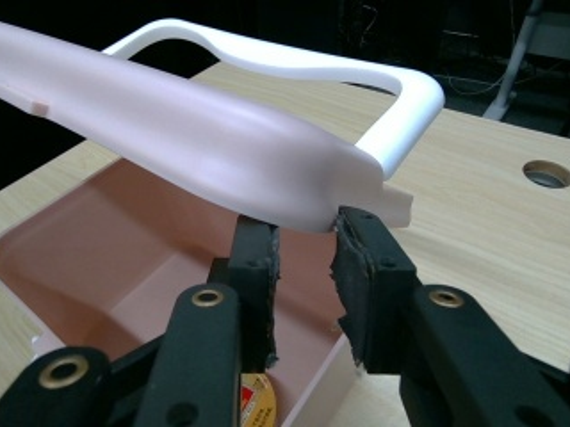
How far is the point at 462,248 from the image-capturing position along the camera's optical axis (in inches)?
14.73

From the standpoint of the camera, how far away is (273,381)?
289 mm

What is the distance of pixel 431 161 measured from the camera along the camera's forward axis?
0.470 metres

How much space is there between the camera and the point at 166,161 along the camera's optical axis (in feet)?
0.320

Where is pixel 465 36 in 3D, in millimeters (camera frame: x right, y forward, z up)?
(919, 1989, 903)

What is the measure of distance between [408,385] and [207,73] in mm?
680

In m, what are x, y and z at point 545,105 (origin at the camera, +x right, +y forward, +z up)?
(1.091, 1.647, 0.452)

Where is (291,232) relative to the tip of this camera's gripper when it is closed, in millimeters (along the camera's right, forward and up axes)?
(-1, 173, -7)

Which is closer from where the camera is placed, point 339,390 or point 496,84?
point 339,390

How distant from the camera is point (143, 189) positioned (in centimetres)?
32.0

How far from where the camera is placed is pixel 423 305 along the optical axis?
0.069 metres

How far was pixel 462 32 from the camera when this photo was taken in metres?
2.002

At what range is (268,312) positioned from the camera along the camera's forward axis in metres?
0.076

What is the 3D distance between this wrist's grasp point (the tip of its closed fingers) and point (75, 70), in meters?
0.098

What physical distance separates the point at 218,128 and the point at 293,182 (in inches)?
0.86

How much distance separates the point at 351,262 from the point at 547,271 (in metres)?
0.347

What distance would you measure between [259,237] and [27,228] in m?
0.235

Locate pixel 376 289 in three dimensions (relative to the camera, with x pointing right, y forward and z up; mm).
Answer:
(17, 75, -14)

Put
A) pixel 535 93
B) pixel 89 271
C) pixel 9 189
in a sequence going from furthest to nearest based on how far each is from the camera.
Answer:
pixel 535 93
pixel 9 189
pixel 89 271

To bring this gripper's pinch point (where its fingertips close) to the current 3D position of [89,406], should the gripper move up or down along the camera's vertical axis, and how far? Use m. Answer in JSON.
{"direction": "down", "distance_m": 0.020}

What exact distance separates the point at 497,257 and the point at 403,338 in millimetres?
337

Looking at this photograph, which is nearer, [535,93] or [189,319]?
[189,319]

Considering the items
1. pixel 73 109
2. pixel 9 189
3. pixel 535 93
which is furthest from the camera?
pixel 535 93

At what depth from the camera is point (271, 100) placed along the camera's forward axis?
1.946 feet

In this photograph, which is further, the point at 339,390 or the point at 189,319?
the point at 339,390

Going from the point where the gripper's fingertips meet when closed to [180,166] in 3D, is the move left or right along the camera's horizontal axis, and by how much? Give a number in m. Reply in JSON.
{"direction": "left", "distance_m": 0.031}

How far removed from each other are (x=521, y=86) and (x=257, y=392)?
1983 millimetres
